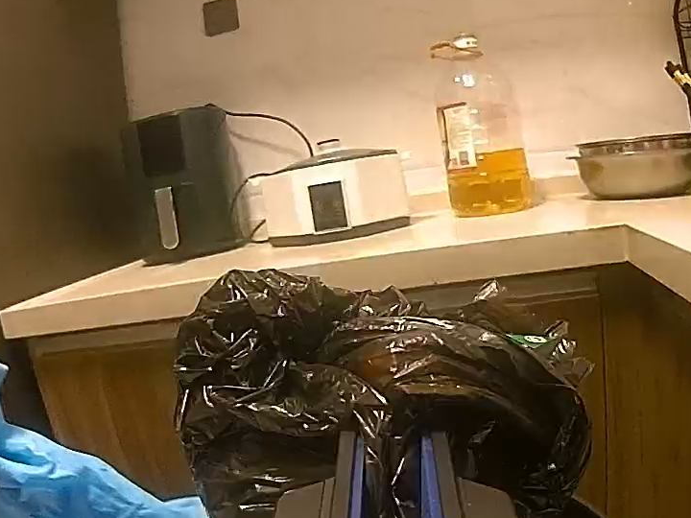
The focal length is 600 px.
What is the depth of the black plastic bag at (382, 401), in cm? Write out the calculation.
Real span ≈ 9.5 cm
Edge pixels: (177, 408), (580, 396)
Span in pixels = √((580 − 177)² + (408 − 396)²) = 403 px
Distance from the camera = focal length × real span ÷ span in pixels = 600 × 9.5 ÷ 403 = 14.1 cm
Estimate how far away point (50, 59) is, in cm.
100.1
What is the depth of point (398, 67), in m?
1.232
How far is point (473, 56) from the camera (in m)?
1.027
